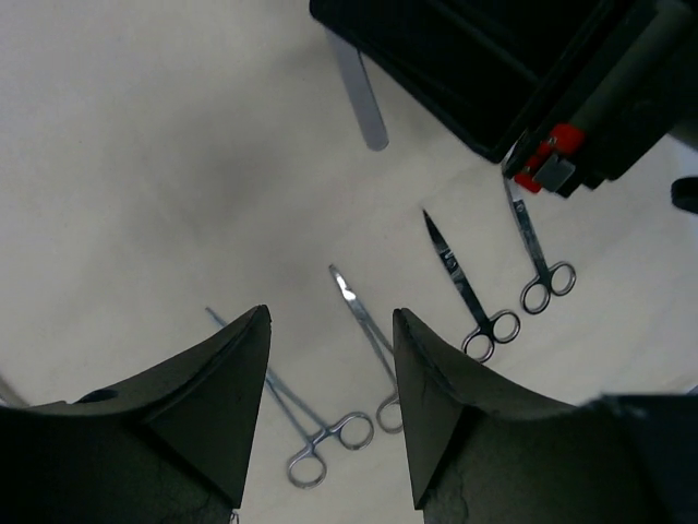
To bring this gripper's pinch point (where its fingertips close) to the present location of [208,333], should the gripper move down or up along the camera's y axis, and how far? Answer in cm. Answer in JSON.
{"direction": "down", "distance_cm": 2.4}

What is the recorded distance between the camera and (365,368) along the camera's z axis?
0.30 meters

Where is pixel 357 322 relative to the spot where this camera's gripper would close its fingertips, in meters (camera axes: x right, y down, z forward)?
(0.012, 0.021, 0.145)

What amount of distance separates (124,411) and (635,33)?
116 millimetres

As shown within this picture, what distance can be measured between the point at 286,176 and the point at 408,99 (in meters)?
0.09

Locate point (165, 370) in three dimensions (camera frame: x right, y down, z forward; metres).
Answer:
(-0.038, 0.021, 0.089)

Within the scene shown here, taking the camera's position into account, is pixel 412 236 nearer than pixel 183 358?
No

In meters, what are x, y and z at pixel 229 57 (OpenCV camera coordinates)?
(-0.064, -0.114, 0.231)

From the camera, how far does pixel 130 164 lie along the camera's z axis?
231 millimetres

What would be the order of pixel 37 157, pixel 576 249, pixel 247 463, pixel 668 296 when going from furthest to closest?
pixel 668 296 > pixel 576 249 > pixel 37 157 > pixel 247 463

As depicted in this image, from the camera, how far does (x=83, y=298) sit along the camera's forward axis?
0.24m

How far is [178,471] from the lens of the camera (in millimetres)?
72

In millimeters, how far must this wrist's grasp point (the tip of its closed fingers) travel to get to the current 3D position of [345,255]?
132

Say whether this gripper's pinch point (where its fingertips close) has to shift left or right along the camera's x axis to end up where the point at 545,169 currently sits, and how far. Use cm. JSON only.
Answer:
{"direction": "right", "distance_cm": 5.5}

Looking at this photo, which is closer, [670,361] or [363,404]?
[363,404]

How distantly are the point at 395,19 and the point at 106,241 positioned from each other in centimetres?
19.5

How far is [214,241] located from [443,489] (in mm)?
208

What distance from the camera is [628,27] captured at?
0.284 ft

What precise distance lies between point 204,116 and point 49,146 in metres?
0.08

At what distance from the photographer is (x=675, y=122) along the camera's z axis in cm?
9.0

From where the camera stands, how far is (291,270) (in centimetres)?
27.2

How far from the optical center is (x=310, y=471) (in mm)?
313

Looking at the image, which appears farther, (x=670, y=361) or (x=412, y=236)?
(x=670, y=361)

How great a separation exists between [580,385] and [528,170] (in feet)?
1.08

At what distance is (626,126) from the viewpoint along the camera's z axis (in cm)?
9.4

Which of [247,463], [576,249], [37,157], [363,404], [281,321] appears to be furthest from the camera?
[576,249]

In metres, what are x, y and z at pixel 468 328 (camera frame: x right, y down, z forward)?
(0.091, 0.046, 0.322)
